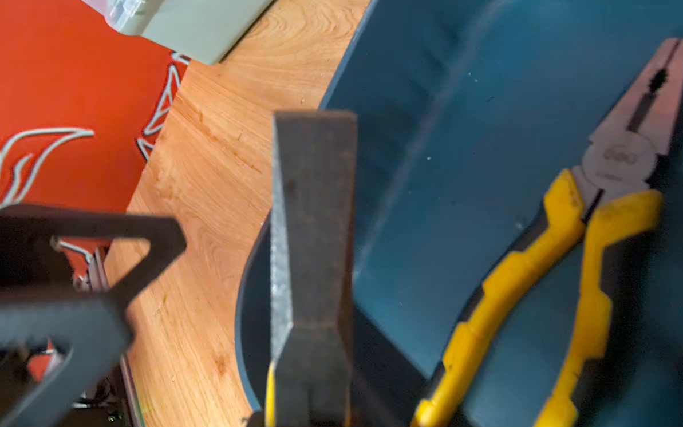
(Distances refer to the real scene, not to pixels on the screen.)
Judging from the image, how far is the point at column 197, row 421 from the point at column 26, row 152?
46.2 centimeters

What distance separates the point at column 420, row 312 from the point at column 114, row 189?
58.7 centimeters

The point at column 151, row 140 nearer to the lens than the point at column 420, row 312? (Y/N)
N

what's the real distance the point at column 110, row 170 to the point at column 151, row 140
7.9 centimeters

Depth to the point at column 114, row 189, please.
60.4 centimeters

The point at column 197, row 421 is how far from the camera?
30.3 centimeters

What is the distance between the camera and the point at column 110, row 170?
58.7 centimeters

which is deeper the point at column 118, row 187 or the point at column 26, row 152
The point at column 118, row 187

